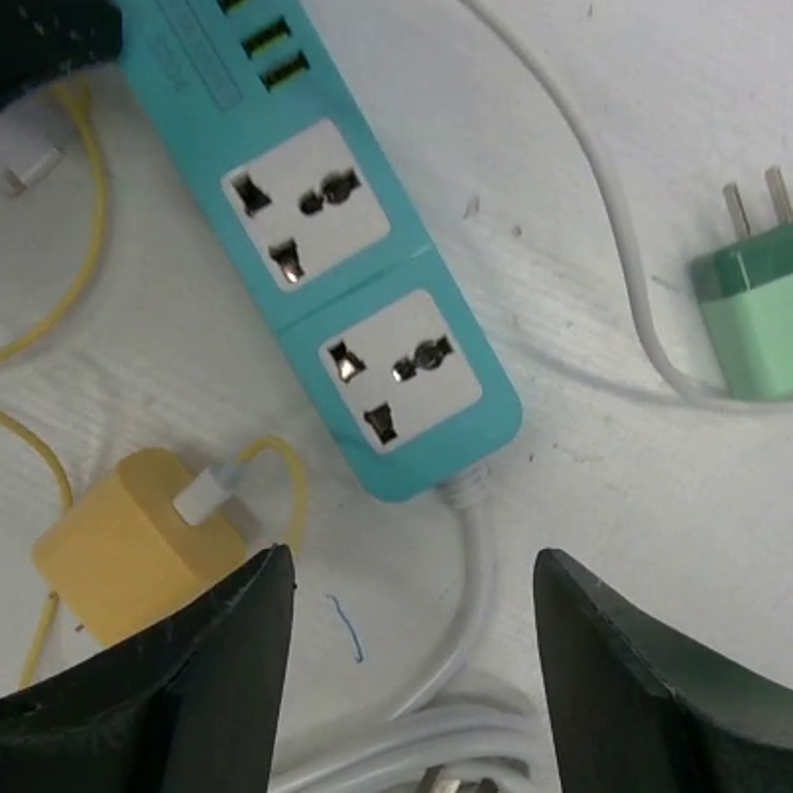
The spot occupied by the adapter at column 790, row 294 is where the socket at column 305, row 201 needs to end up; what move in the camera's left/right, up/down and forward/back directions gets it there? Roughly is fine.
13cm to the right, 2cm down and 1cm forward.
Which lateral direction increases the gripper's distance from the yellow plug at column 124, row 561?
Right.
Which side of the teal power strip at column 231, row 69 are the jaws on in the picture, left or right?
Right.
The yellow plug at column 124, row 561 doesn't move. Which direction in the frame, up or down, does the socket at column 305, row 201 have to travel to reach it?
Down.
To get to the teal power strip at column 231, row 69, does the yellow plug at column 124, row 561 need to travel up or down in the frame?
Up.
